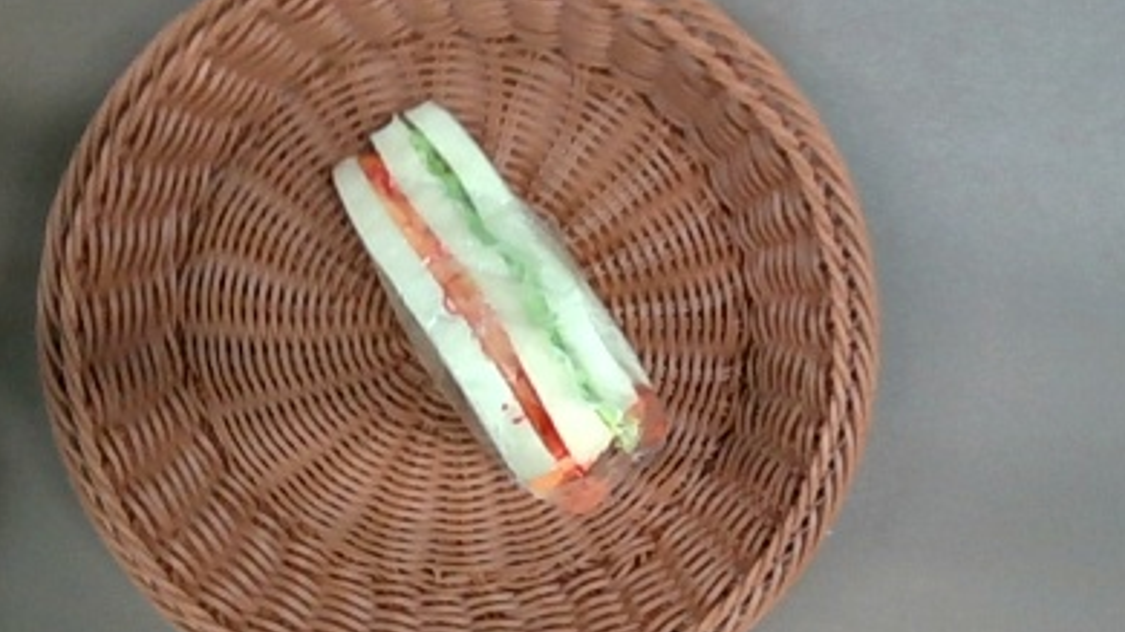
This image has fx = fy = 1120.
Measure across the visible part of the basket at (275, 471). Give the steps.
Real size ~ 28.9 cm
Opposite edges: (117, 553), (801, 97)
Apparent size = sqrt((801 - 117)**2 + (553 - 97)**2) = 822 px
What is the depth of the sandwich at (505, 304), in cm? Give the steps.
Real size ~ 4.9 cm
Opposite edges: (436, 353), (569, 261)
Apparent size = sqrt((569 - 436)**2 + (353 - 261)**2) = 162 px
Depth = focal length * real size / apparent size = 1120 * 4.9 / 162 = 33.9 cm
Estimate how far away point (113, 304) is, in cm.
40.6
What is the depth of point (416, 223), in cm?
36.8
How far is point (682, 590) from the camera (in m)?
0.42
